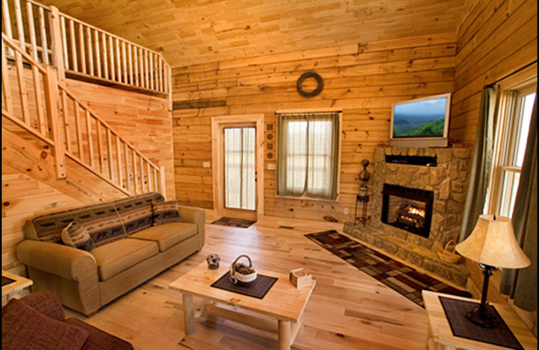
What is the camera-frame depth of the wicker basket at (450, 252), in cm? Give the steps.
Edges: (448, 241), (457, 263)
Physical size across the view ≈ 28.7 cm
Size in the image = √((457 − 448)² + (263 − 241)²) = 24 px
Focal length ≈ 280 px
Depth = focal length × physical size ÷ size in the image = 280 × 28.7 ÷ 24 = 334.8 cm
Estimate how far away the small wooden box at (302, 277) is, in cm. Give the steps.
Edges: (289, 278), (312, 278)
Physical size across the view ≈ 20.0 cm
Size in the image = 312 − 289 = 23 px
Depth = focal length × physical size ÷ size in the image = 280 × 20.0 ÷ 23 = 243.5 cm
